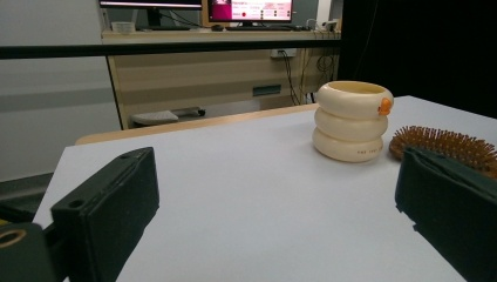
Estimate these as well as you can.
The monitor at (245,12) appears at a camera distance of 68.8 inches.
The cream ribbed container at (356,102) is roughly 3.9 inches across.
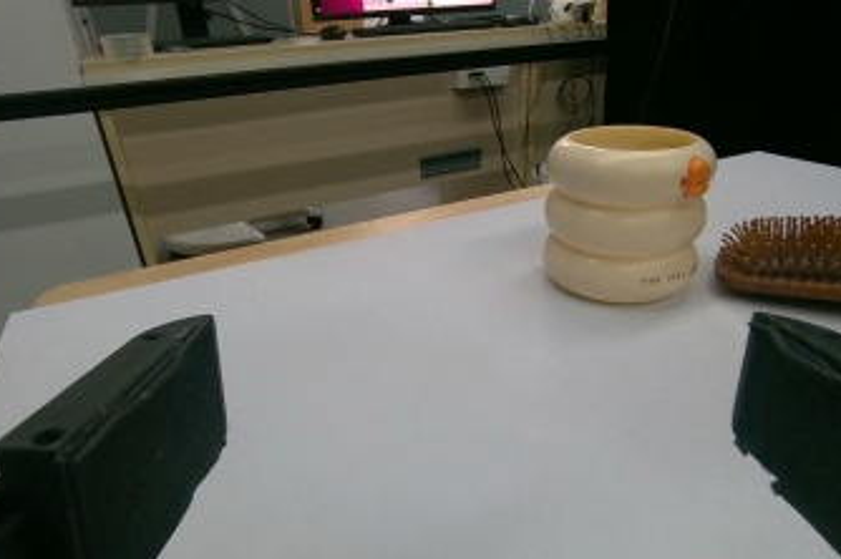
The cream ribbed container at (630,172) appears at a camera distance of 12.4 inches.
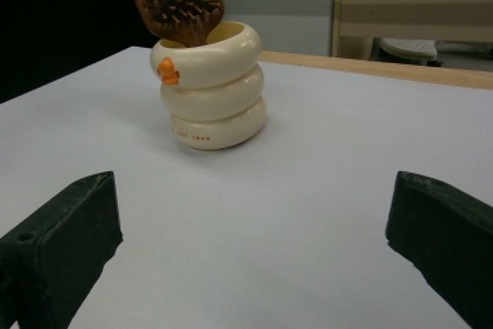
The wooden hairbrush at (180,21) appears at a camera distance of 10.3 inches.
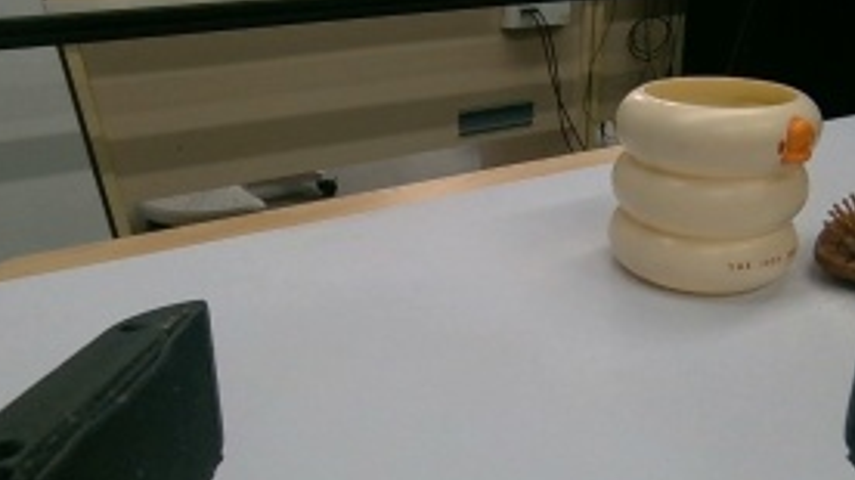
The cream ribbed container at (717,131) appears at a camera distance of 12.5 inches.
